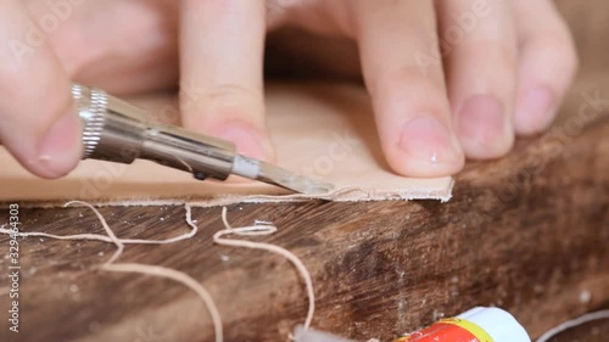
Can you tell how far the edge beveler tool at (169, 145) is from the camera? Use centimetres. 24.3 cm.
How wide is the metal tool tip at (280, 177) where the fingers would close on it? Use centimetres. It's about 0.3 cm across.
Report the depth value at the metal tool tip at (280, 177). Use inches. Approximately 10.0 in.
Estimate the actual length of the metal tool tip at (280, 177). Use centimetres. I'd guess 2.0 cm.
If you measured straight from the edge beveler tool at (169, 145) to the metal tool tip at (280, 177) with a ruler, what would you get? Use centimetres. It's about 2.5 cm.
